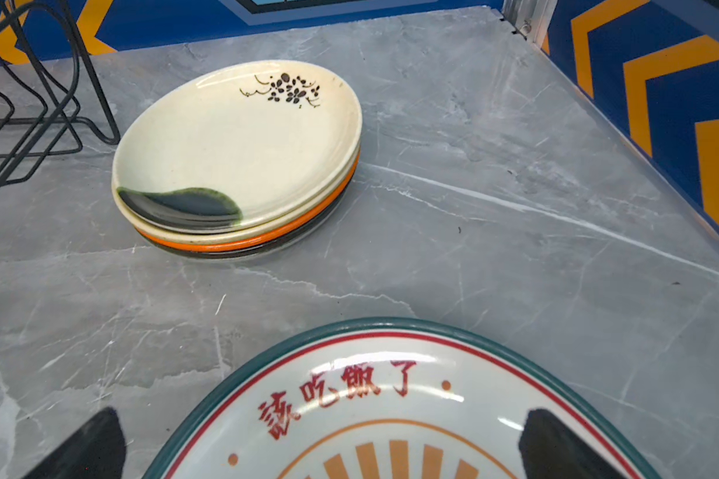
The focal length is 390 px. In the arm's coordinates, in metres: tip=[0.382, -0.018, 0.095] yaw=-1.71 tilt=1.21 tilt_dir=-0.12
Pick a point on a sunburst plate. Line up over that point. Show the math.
Sunburst plate: at (386, 471)
Where the gripper would land: (332, 478)
Offset right in the image: about 0.018 m
Offset up in the image: about 0.002 m
Image right, in the arm's axes = (cos(yaw), sin(yaw)) = (cos(-1.71), sin(-1.71)) = (-0.139, -0.990)
Image up, in the arm's axes = (-sin(yaw), cos(yaw)) = (0.990, -0.139)
Move = offset right * image right + offset up * image up = 0.018 * (-0.139, -0.990) + 0.002 * (0.990, -0.139) = (-0.001, -0.018) m
Target = tip + move = (0.382, -0.018) + (-0.001, -0.018) = (0.381, -0.036) m
Length of the move = sqrt((-0.001)^2 + (-0.018)^2) = 0.018 m
Already lined up (within 0.02 m)? 0.018 < 0.02, so yes
